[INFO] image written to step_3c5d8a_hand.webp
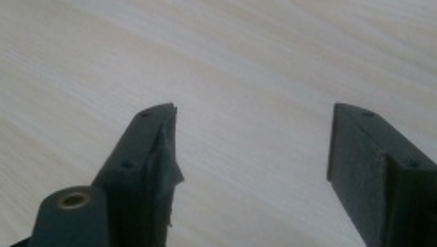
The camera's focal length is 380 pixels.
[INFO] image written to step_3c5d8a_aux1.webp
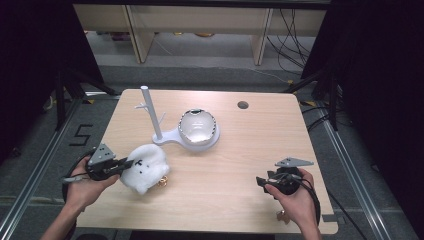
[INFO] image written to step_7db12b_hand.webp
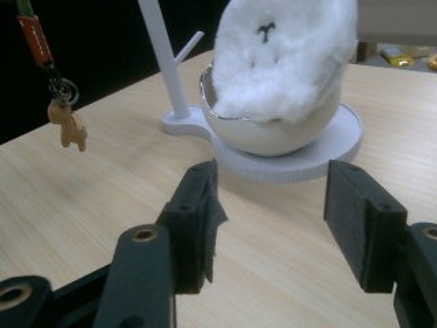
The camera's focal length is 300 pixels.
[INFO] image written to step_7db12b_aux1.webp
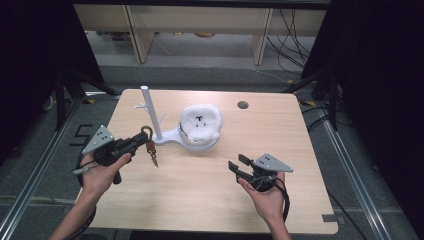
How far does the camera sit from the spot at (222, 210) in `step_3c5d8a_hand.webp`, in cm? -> Approximately 17.3 cm
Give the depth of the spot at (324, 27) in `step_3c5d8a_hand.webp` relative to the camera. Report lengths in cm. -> Approximately 20.5 cm
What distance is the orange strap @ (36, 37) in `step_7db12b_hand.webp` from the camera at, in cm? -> Approximately 24.5 cm
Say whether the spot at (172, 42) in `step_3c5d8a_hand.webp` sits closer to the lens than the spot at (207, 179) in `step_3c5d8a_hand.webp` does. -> No
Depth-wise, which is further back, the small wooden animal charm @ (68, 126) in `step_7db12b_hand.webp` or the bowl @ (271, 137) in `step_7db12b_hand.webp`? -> The small wooden animal charm
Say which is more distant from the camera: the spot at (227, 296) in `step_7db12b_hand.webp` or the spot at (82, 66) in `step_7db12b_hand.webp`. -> The spot at (82, 66) in `step_7db12b_hand.webp`
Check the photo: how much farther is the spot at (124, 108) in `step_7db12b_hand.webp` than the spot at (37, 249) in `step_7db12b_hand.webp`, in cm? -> Approximately 22.3 cm
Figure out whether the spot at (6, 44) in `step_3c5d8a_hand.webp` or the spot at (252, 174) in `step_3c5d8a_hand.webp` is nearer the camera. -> The spot at (252, 174) in `step_3c5d8a_hand.webp`
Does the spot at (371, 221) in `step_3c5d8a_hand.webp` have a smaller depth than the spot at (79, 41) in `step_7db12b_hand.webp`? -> Yes
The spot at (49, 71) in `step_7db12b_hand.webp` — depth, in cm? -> Approximately 26.0 cm
